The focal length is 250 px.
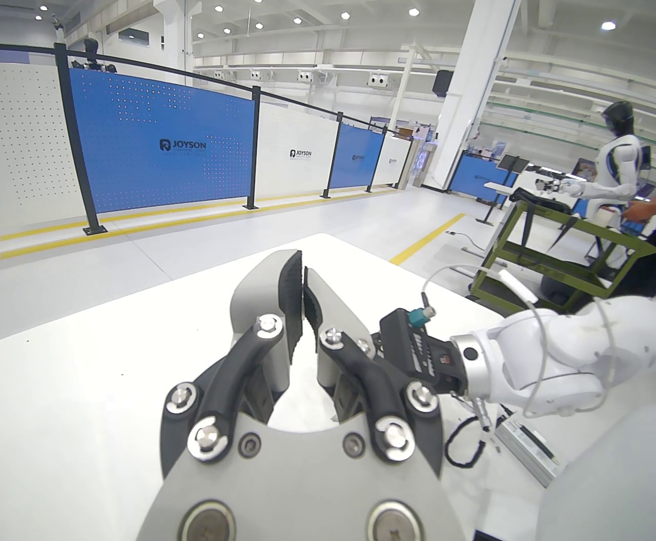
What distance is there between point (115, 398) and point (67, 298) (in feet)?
4.406

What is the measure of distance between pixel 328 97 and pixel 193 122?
5.297 metres

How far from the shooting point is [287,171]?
3000 millimetres

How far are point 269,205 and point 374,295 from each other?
8.232 feet

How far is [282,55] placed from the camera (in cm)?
562.6

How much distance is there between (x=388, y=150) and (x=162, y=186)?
4.007m

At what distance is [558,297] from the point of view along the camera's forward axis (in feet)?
6.496

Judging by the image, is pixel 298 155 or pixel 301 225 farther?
pixel 298 155

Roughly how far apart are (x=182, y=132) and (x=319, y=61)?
18.143ft

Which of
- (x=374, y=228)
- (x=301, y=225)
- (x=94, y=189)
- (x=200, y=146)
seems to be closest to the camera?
(x=94, y=189)

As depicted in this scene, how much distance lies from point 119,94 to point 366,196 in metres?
3.495

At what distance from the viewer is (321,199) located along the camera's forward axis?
3.637m

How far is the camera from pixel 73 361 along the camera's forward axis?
31.5 centimetres

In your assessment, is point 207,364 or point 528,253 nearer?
point 207,364

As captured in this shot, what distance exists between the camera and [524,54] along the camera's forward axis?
3983mm

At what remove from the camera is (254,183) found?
2.700 m

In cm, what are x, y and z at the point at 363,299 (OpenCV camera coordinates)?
(12.1, 6.2, 56.4)

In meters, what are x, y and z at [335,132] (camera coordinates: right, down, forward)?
(0.350, -1.920, 3.308)

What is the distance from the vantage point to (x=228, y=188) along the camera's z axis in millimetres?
2476

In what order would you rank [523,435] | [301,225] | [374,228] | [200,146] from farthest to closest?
[374,228] → [301,225] → [200,146] → [523,435]

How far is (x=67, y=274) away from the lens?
131.2 cm

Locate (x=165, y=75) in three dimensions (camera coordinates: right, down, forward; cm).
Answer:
(-109.5, -149.3, 174.2)

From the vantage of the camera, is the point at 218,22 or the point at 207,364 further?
the point at 218,22
